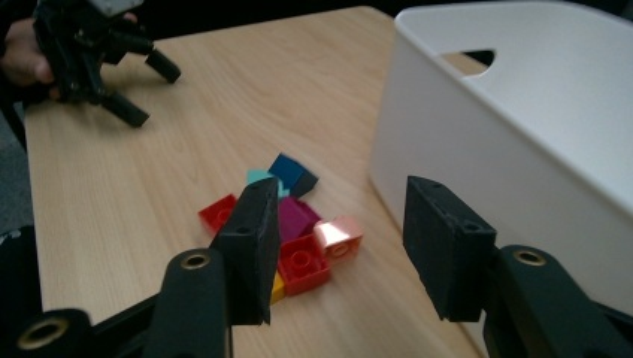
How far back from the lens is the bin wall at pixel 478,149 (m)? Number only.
0.161

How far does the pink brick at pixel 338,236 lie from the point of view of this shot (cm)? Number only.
23.2

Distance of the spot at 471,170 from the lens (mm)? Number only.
169

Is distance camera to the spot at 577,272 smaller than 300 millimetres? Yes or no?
Yes

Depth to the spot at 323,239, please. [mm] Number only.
229

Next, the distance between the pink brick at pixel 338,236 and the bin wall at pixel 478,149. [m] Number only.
0.111

